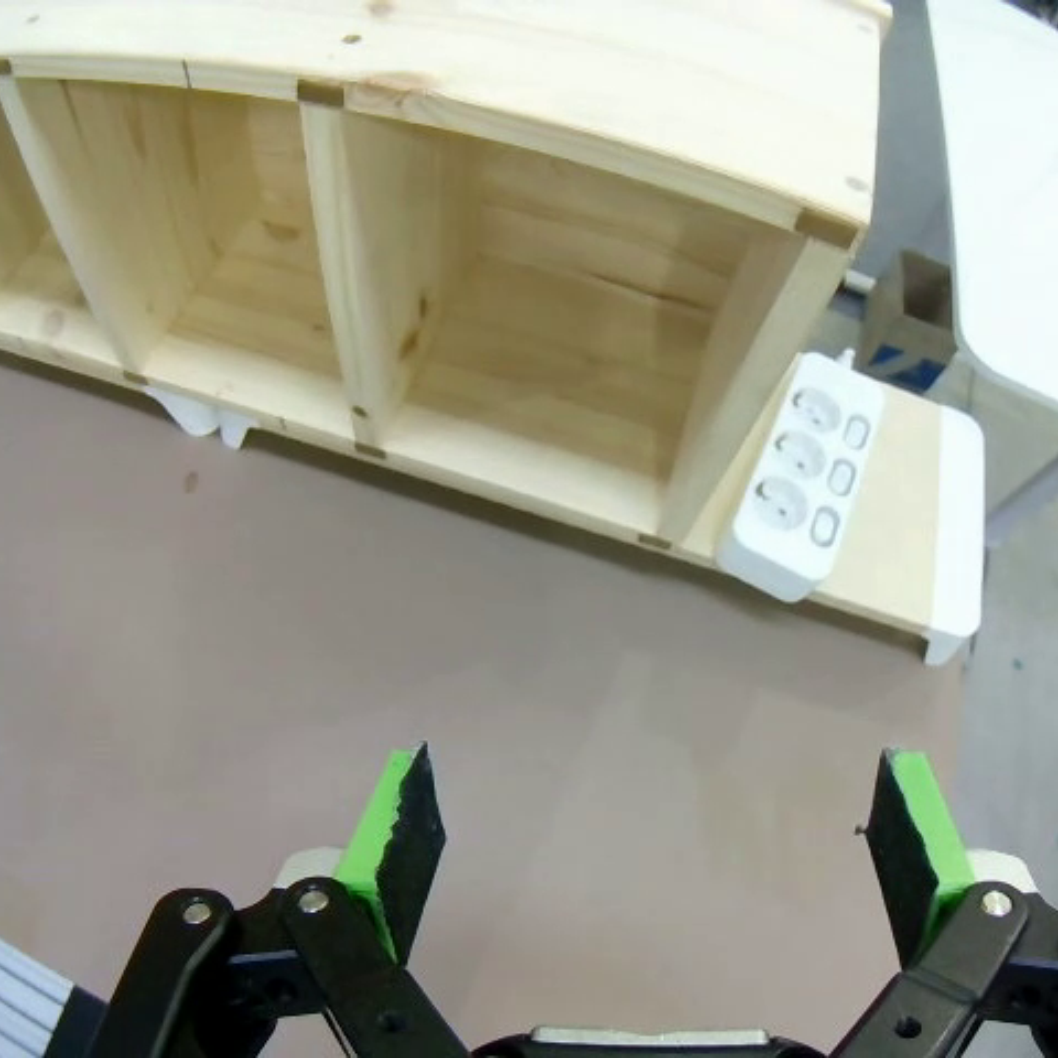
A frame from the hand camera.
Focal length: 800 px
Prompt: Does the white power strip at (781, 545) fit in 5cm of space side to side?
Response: no

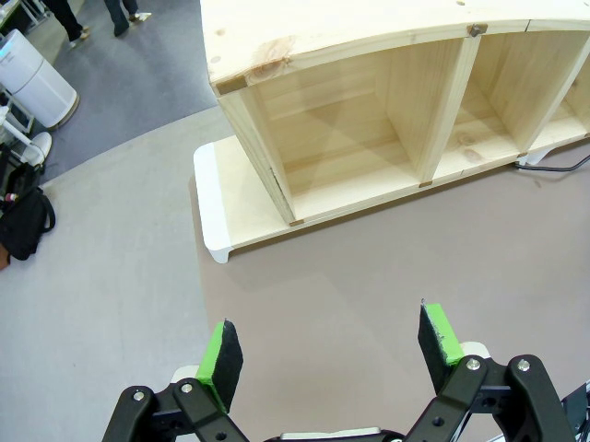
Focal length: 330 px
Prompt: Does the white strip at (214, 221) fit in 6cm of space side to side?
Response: yes

